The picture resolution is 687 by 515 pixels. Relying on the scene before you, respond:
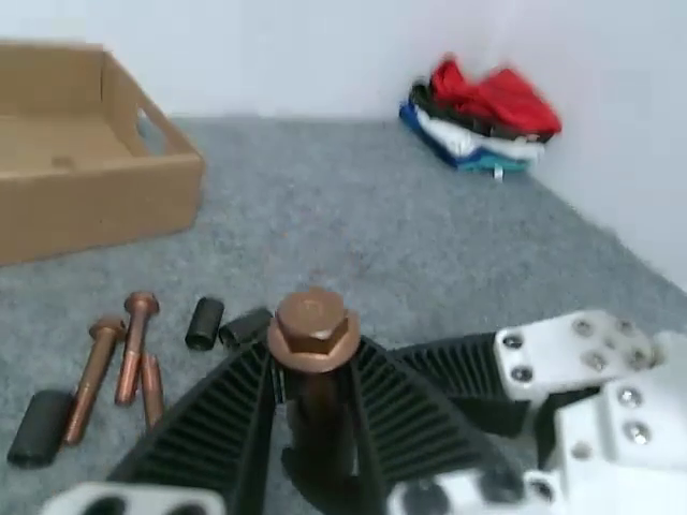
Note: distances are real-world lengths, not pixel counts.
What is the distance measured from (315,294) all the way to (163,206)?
27.4 cm

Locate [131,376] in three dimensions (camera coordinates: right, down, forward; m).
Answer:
(-0.116, 0.066, 0.269)

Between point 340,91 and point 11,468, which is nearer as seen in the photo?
point 11,468

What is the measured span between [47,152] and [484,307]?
39.5 cm

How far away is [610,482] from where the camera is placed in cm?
9.9

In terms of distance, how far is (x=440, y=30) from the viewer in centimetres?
65.6

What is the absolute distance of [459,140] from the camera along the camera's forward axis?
626mm

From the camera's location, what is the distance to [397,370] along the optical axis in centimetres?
10.1

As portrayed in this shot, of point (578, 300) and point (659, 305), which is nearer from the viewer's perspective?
point (578, 300)

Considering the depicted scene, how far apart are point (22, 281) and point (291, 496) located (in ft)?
0.687

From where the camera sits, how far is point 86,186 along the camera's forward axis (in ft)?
0.989

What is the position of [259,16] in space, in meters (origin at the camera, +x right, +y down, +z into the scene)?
(-0.085, -0.247, 0.501)

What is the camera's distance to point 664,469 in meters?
0.097

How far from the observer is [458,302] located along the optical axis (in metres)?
0.432

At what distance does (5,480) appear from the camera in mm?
219

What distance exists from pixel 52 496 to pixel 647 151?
66.9 cm

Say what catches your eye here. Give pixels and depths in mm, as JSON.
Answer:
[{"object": "copper-coloured hex-head bolt", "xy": [312, 333], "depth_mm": 102}]

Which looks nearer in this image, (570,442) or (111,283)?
(570,442)
